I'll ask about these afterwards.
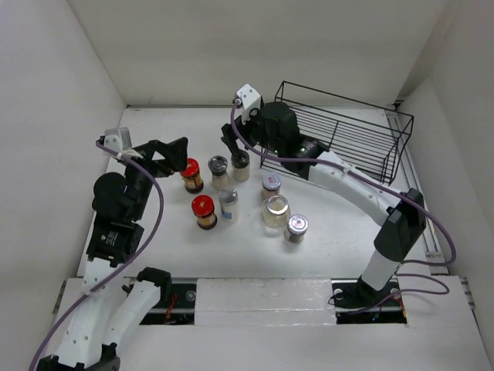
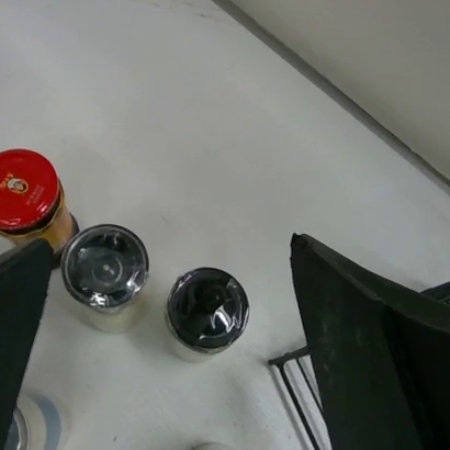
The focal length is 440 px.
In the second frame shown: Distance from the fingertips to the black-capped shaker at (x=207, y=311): 18.3 centimeters.
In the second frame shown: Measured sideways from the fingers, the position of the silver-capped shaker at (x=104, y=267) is 5.1 centimeters left.
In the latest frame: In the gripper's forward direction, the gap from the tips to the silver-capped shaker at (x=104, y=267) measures 7.3 centimeters.
